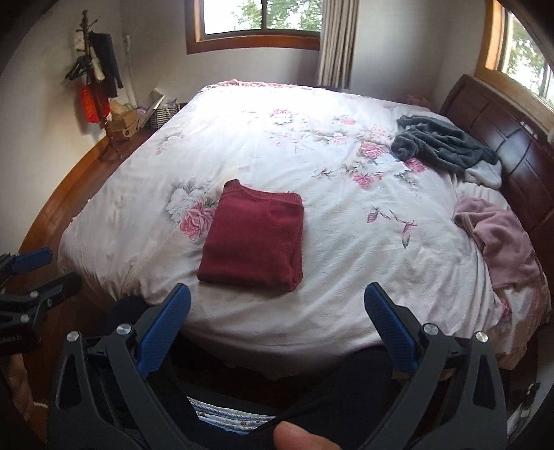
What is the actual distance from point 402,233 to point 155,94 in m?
2.93

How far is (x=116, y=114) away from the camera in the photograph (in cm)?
164.4

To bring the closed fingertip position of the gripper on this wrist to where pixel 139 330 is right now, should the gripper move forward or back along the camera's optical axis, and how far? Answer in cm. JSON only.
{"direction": "back", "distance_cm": 5.6}

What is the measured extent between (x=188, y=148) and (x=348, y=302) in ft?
2.79

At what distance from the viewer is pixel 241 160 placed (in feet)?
2.58

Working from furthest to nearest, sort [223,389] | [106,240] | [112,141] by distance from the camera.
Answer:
[112,141], [223,389], [106,240]

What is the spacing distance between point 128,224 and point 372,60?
2.19 m

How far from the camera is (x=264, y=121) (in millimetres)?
1020

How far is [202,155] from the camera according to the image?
79.2cm

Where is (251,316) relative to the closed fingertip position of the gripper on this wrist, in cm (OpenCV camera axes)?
(-5.9, 15.3, 29.4)

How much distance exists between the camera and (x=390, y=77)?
1.45m

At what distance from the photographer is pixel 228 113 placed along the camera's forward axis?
107.4 cm

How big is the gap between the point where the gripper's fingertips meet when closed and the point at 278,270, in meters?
0.34

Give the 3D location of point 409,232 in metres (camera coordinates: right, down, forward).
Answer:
(0.397, 0.014, 0.560)

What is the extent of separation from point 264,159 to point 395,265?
59.7cm

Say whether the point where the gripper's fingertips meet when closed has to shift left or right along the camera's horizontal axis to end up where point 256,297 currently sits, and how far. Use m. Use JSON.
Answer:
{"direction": "left", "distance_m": 0.050}

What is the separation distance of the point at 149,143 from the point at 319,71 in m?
1.56

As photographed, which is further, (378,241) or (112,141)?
(112,141)

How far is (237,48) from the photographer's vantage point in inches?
60.76

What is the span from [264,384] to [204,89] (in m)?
1.90

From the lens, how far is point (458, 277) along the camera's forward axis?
457 millimetres

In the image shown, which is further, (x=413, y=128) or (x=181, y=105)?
(x=181, y=105)

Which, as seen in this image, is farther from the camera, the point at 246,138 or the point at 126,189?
the point at 246,138

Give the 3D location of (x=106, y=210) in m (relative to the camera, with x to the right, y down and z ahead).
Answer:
(-0.617, -0.059, 0.578)

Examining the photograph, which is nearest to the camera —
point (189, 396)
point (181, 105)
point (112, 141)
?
point (189, 396)

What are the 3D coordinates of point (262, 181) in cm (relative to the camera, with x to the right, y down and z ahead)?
(-5.2, -15.4, 70.6)

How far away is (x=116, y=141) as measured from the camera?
187.2 centimetres
